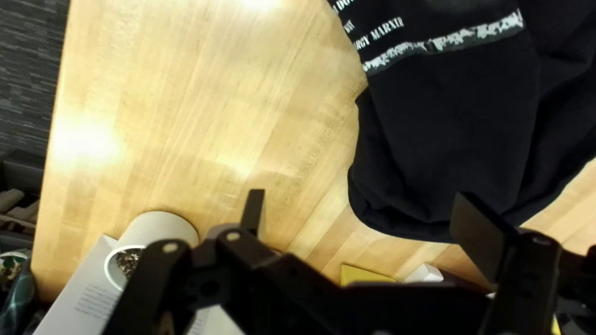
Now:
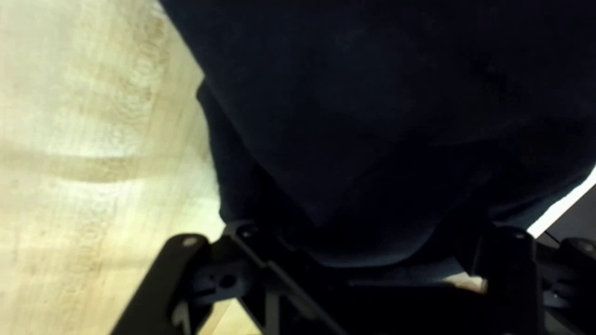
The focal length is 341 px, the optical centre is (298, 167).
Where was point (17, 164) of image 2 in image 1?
[292, 139]
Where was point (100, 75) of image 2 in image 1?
[331, 109]
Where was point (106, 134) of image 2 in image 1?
[325, 132]
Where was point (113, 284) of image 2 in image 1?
[303, 205]
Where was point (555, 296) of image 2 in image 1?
on the gripper
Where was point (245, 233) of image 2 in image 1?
on the gripper
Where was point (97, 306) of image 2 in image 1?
[292, 215]
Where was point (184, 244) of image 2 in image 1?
on the gripper
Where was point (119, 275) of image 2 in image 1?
[307, 200]
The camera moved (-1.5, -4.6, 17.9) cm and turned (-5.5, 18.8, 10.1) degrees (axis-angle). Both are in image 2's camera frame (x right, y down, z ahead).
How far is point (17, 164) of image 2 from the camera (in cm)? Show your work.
Match in image 1: (292, 139)
Lens distortion: small
Corrected for the turn = (292, 139) rotated by (5.5, -18.8, -10.1) degrees = (166, 115)
Disparity in x = 166 − 17 = 149 px
Pixels from centre = 166 − 298 = -132 px
Depth = (focal length × move right − pixels from centre × move ahead) ÷ disparity = (341 × (-1.5) − (-132) × 17.9) ÷ 149 = (-511.5 − (-2362.8)) ÷ 149 = 1851.3 ÷ 149 = 12.4 cm
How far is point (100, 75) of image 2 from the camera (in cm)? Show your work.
Match in image 1: (331, 109)
Lens distortion: small
Corrected for the turn = (331, 109) rotated by (5.5, -18.8, -10.1) degrees = (203, 77)
Disparity in x = 203 − 100 = 103 px
Pixels from centre = 203 − 298 = -95 px
Depth = (focal length × move right − pixels from centre × move ahead) ÷ disparity = (341 × (-1.5) − (-95) × 17.9) ÷ 103 = (-511.5 − (-1700.5)) ÷ 103 = 1189 ÷ 103 = 11.5 cm
